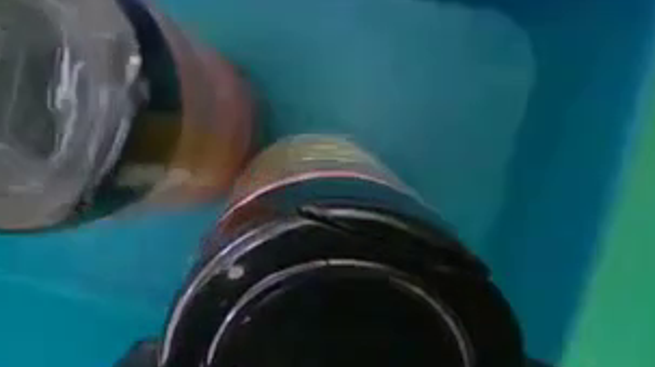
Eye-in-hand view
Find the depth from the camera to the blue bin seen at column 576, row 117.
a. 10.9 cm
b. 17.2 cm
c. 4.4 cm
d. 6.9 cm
b.
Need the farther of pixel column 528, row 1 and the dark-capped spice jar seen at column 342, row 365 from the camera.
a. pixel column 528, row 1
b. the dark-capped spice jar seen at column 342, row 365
a.
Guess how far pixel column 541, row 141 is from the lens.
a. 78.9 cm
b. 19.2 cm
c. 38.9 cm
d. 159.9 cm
b.
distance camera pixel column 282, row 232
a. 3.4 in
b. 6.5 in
a.
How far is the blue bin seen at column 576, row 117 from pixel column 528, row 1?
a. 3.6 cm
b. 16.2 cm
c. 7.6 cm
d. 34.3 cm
a.
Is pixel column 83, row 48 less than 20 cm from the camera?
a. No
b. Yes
b.
